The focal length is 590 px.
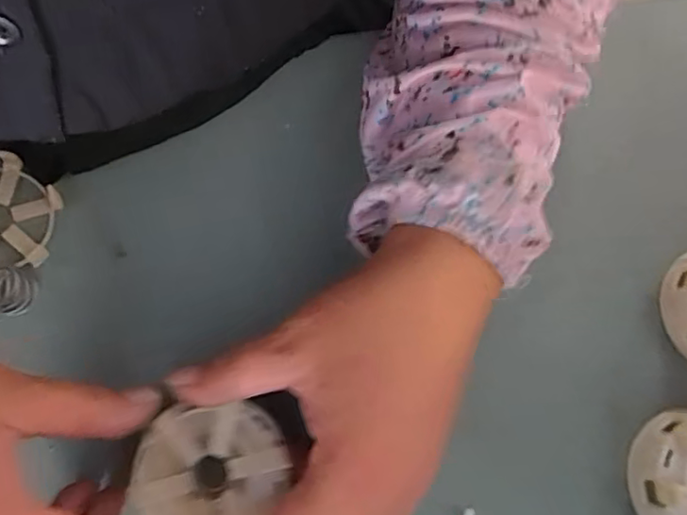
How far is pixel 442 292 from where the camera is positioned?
0.23m

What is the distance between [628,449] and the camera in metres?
0.31

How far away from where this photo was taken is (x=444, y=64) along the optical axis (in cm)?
26.0

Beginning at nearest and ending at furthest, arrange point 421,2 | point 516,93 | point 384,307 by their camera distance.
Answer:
point 384,307 < point 516,93 < point 421,2

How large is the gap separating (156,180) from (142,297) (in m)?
0.06

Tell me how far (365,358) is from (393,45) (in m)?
0.18

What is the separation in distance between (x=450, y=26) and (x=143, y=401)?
0.703 ft

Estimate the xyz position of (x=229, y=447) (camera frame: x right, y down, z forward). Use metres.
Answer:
(-0.050, 0.081, 0.255)

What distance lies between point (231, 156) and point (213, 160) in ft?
0.03

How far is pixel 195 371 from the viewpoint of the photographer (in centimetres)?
25.3

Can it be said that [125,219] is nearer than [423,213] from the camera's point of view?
No

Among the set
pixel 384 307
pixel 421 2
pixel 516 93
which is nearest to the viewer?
pixel 384 307

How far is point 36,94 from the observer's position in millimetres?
199

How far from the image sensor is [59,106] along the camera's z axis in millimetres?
204

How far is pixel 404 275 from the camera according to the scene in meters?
0.23

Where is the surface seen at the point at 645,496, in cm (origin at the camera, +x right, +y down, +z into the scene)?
(13.6, 10.8, 29.4)

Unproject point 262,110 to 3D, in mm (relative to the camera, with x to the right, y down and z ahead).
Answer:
(-46, -82, 319)

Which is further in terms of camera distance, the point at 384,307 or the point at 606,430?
the point at 606,430

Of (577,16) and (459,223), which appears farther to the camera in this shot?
(577,16)

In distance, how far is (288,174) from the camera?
12.42 inches

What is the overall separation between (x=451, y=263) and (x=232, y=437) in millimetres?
118

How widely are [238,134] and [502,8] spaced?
144mm

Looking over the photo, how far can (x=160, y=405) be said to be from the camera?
250mm
